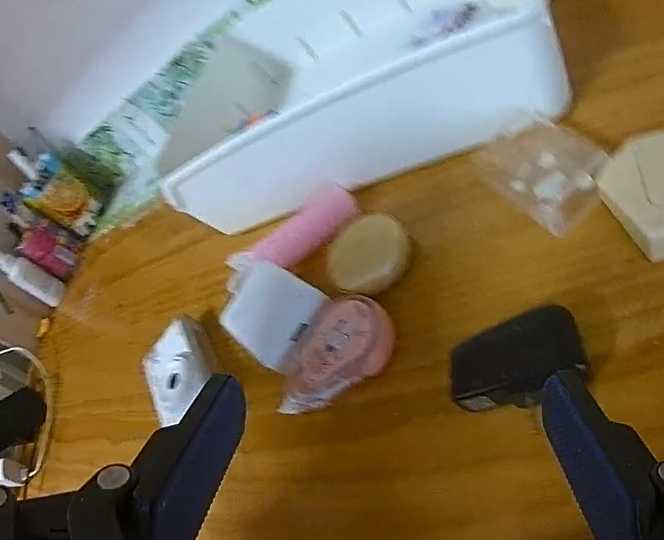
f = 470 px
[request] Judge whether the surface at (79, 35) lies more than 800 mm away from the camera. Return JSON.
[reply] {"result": false}
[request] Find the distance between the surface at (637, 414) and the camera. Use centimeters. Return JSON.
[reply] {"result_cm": 15.5}
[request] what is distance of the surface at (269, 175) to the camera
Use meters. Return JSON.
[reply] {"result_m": 0.316}
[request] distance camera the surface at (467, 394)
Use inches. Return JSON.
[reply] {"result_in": 7.4}
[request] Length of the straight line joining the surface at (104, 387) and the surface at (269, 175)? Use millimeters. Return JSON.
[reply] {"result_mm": 284}
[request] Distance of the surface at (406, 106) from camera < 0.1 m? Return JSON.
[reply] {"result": false}
